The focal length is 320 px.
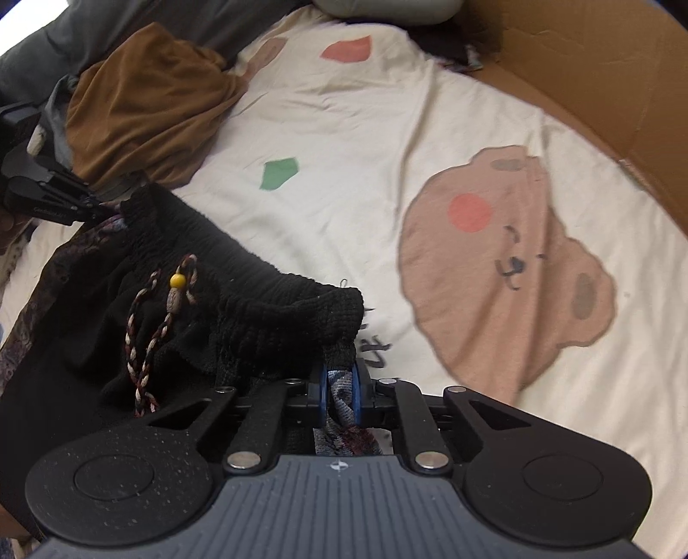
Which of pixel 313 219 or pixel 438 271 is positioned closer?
pixel 438 271

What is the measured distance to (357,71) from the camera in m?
0.356

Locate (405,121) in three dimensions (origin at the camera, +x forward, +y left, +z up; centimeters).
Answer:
(30.1, -6.9, 18.0)

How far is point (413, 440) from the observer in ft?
0.200

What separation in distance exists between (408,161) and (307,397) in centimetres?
24.5

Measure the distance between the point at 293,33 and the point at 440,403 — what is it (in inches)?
23.36

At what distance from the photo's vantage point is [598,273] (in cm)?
18.2

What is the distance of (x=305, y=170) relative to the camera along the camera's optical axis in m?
0.295

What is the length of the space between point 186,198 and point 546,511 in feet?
1.243

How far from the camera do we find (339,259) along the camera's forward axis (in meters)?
0.232

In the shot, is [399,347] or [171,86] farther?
[171,86]

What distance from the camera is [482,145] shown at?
10.56 inches

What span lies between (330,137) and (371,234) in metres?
0.148

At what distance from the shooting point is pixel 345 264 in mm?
229

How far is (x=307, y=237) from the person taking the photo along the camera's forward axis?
248 mm

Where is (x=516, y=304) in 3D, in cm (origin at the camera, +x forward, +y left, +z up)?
(18.2, -11.2, -0.9)

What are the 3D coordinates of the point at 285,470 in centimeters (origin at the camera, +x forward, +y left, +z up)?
(5.4, 1.1, -3.4)

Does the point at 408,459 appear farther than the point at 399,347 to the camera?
No

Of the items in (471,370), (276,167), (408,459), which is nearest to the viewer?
(408,459)

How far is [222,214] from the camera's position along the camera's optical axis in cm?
28.7

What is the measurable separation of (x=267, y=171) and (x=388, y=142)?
125 millimetres

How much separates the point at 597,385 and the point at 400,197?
8.12 inches

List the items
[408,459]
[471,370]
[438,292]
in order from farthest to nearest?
[438,292] → [471,370] → [408,459]
